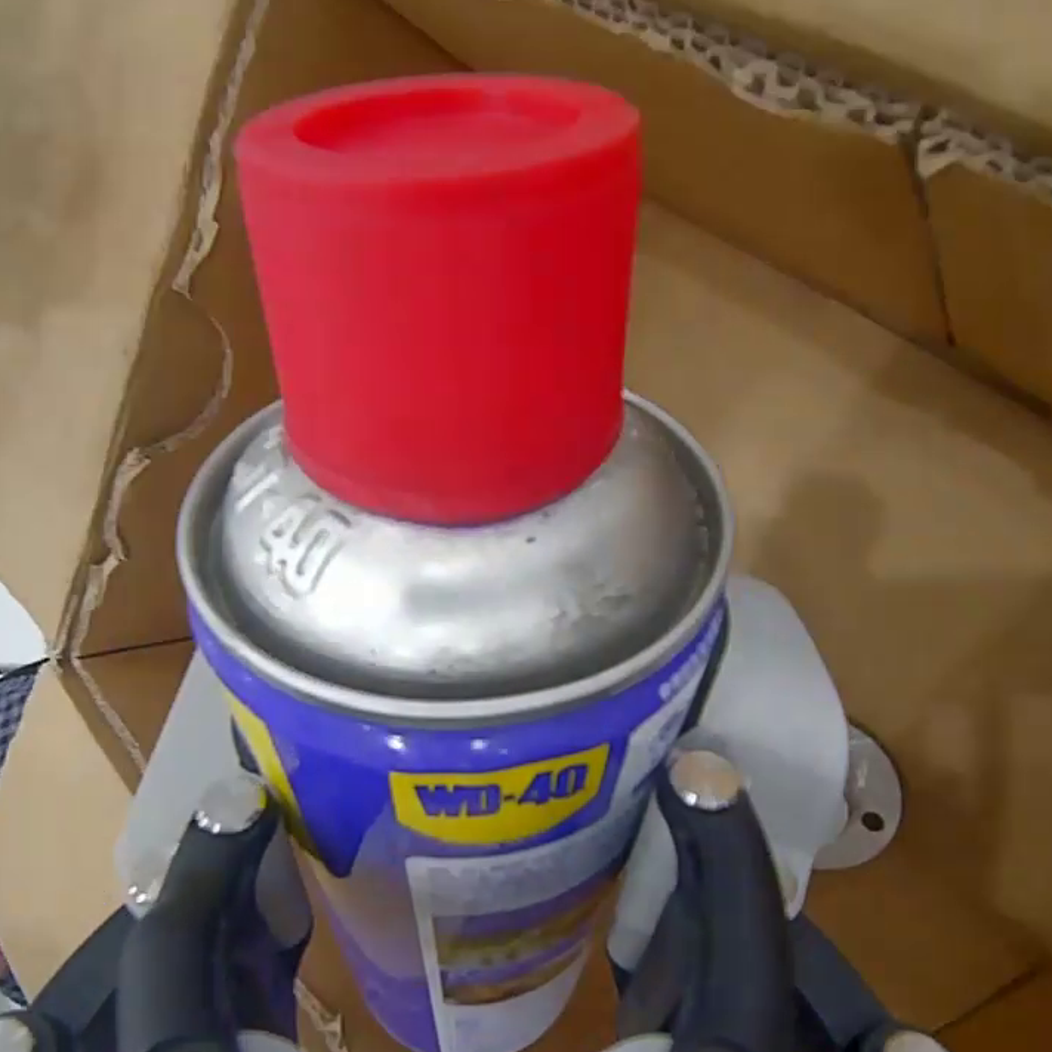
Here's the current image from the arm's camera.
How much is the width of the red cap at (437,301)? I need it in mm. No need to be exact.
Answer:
33 mm.
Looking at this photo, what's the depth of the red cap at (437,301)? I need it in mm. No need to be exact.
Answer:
55 mm.
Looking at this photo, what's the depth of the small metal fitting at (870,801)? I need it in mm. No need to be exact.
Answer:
227 mm.
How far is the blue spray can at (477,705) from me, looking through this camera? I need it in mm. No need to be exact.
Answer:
66 mm.
